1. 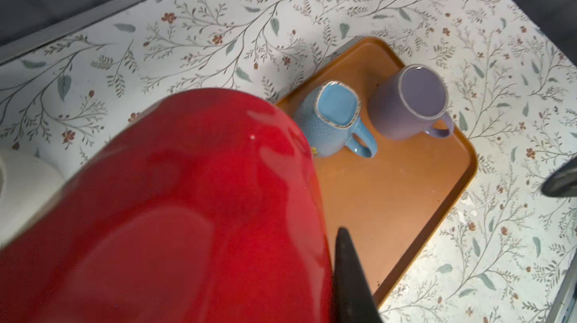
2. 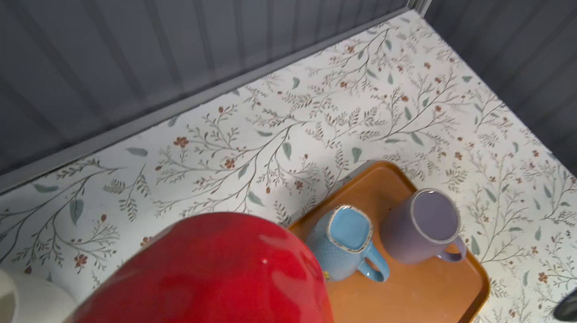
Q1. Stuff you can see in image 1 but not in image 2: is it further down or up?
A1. down

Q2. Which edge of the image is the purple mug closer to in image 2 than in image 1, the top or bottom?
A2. bottom

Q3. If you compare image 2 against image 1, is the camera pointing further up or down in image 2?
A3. up

